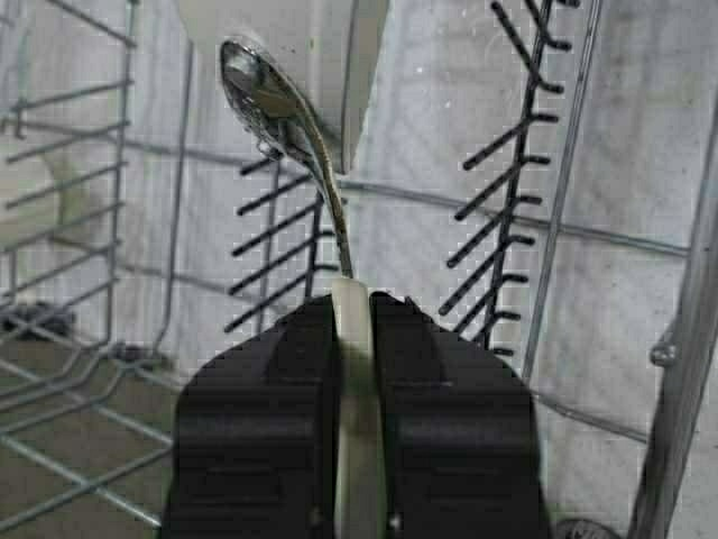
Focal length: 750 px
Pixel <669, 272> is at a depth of 14.0 inches.
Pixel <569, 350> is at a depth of 15.2 inches.
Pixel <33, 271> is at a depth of 22.3 inches.
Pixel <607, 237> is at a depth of 14.3 inches.
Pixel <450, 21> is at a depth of 15.3 inches.
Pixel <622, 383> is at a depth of 14.7 inches.
